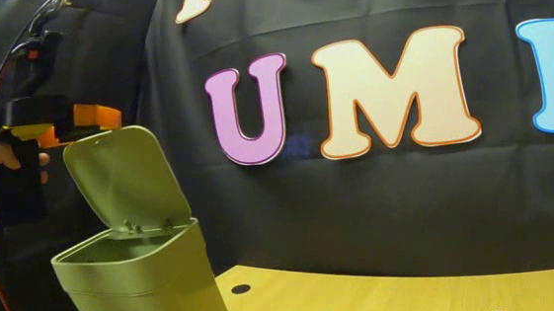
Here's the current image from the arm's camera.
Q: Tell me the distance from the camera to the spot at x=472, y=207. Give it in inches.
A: 22.3 in
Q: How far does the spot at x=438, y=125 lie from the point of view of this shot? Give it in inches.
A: 23.6 in
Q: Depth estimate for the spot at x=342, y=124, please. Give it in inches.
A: 28.6 in
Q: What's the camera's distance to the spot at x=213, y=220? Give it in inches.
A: 38.9 in
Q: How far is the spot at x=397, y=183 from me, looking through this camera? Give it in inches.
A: 26.0 in
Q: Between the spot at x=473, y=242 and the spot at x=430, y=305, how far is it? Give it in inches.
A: 8.0 in
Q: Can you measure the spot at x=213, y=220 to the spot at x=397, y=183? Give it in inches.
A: 23.7 in
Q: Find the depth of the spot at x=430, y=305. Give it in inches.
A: 19.6 in
